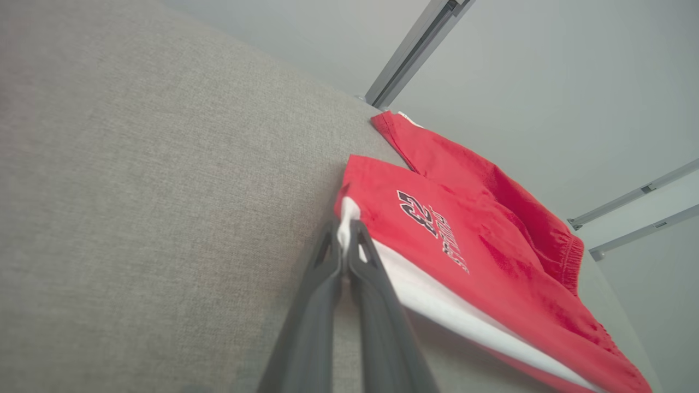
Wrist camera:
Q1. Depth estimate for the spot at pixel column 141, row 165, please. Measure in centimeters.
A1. Close to 13.8 centimeters.

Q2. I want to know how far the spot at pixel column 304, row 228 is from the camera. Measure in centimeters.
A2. 17.3 centimeters from the camera.

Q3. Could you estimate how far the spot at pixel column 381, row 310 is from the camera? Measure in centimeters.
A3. 6.9 centimeters from the camera.

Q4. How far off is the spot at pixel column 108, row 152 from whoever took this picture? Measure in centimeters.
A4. It's about 13.3 centimeters away.

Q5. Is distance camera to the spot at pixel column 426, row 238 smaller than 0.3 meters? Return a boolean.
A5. True

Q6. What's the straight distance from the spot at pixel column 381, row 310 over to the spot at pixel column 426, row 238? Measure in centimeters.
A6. It's about 12.3 centimeters.

